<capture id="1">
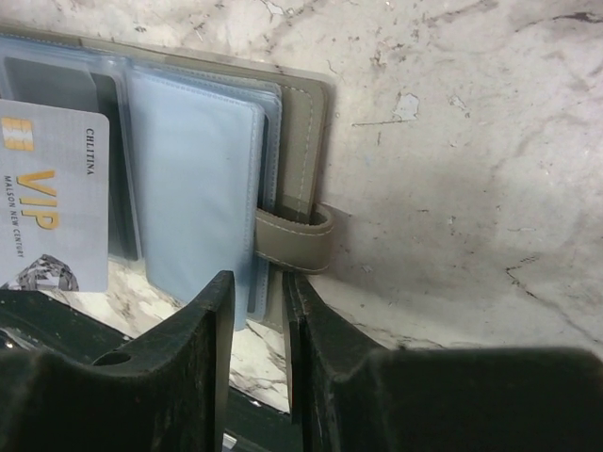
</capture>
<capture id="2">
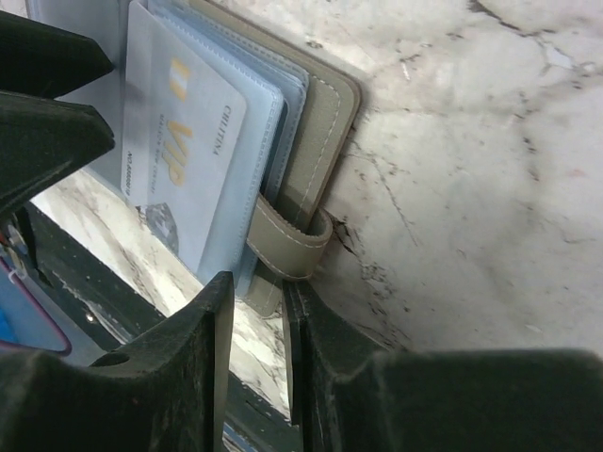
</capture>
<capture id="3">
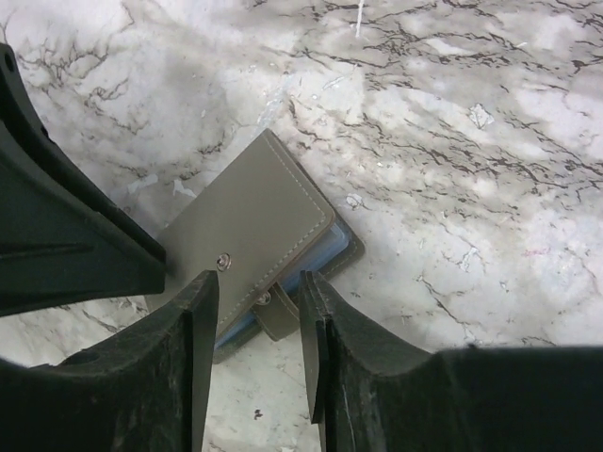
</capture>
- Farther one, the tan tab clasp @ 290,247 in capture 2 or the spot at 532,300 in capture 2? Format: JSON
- {"answer": "tan tab clasp @ 290,247 in capture 2"}
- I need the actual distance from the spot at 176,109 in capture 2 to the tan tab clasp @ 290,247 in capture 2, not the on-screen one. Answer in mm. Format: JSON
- {"answer_mm": 58}
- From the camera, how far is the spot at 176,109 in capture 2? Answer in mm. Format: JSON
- {"answer_mm": 131}
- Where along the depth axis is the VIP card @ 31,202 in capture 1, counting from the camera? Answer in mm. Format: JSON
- {"answer_mm": 143}
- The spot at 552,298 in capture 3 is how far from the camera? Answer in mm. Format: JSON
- {"answer_mm": 180}
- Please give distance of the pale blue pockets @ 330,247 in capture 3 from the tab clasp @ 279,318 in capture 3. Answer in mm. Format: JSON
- {"answer_mm": 41}
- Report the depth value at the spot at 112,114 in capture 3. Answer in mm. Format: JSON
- {"answer_mm": 246}
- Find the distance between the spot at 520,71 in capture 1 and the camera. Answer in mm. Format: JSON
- {"answer_mm": 104}
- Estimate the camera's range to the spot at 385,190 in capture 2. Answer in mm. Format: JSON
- {"answer_mm": 112}
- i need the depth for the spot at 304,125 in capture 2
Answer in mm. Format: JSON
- {"answer_mm": 111}
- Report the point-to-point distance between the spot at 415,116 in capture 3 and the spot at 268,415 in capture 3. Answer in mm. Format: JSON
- {"answer_mm": 169}
